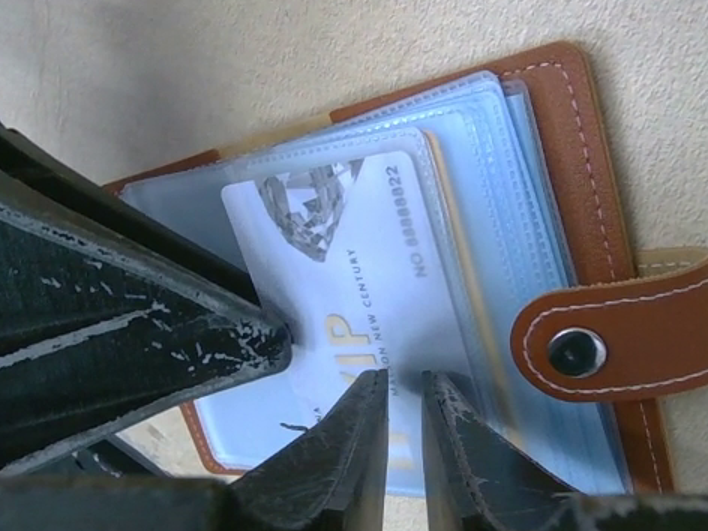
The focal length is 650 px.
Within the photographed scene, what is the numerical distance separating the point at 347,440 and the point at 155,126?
5.07 inches

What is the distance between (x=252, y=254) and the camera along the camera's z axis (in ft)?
0.535

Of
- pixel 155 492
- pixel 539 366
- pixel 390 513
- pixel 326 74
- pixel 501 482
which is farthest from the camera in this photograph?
pixel 390 513

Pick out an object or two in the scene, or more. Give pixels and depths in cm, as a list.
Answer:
- white credit card (341, 278): 15.2 cm

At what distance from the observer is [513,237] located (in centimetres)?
12.6

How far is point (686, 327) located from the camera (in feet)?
0.362

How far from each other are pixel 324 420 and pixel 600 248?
6.0 centimetres

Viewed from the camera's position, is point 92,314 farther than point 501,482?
Yes

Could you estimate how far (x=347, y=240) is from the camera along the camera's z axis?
0.147 m

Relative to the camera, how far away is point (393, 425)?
161mm

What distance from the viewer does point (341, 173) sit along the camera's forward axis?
0.141 m

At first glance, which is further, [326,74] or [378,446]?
[326,74]

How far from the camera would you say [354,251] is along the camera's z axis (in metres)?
0.147

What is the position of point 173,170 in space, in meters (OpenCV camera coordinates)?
(-0.052, -0.027, 0.194)

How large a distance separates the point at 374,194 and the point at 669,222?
59mm

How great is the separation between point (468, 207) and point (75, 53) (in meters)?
0.139

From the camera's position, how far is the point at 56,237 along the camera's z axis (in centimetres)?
13.1

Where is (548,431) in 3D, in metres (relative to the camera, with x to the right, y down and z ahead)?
(0.043, 0.036, 0.139)
